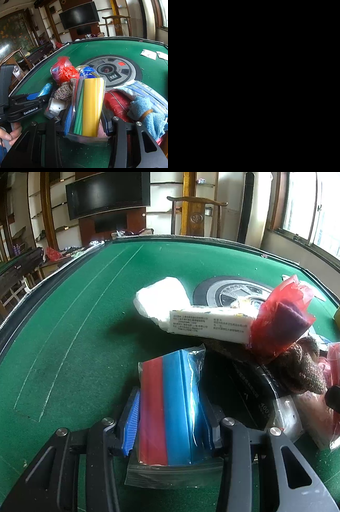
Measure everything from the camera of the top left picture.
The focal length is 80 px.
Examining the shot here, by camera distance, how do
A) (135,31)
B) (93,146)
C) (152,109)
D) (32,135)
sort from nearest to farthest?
(32,135), (152,109), (93,146), (135,31)

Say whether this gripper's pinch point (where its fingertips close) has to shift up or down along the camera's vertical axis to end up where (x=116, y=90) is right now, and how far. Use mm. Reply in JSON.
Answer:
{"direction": "up", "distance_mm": 25}

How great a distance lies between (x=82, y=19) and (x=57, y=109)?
2.718m

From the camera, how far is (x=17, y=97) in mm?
154

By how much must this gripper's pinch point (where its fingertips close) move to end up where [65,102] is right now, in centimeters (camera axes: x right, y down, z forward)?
(-3.6, -0.4, 0.9)

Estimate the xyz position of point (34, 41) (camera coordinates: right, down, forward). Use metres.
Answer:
(-2.358, -2.014, 2.842)

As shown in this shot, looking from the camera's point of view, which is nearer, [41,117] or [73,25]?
[41,117]

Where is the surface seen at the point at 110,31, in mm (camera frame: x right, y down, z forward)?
(798, -1582, 1947)

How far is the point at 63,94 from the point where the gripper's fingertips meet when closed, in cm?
4.3

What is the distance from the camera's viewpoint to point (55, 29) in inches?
99.35

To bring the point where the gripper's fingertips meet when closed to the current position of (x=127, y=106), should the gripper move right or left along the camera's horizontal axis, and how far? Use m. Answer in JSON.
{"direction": "right", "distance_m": 0.067}

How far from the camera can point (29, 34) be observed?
98.30 inches

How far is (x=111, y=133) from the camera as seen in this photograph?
0.206ft

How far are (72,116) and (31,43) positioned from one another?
4079 mm

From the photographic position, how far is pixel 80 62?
32.4 centimetres

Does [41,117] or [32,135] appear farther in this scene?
[41,117]

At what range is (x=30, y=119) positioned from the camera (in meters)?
0.167

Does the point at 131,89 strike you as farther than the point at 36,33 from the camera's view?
No

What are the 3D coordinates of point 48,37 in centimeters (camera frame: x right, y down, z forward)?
(-157.5, -205.1, 284.5)

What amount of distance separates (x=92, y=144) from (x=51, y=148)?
6.1 centimetres

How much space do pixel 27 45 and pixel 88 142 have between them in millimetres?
4014

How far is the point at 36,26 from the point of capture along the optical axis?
8.294 feet

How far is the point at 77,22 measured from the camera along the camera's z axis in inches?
79.85

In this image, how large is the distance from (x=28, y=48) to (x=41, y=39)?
78.3 centimetres

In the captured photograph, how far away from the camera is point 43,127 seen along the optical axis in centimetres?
6.4

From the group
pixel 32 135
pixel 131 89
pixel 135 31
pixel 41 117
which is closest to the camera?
pixel 32 135

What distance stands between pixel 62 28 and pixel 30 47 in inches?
68.21
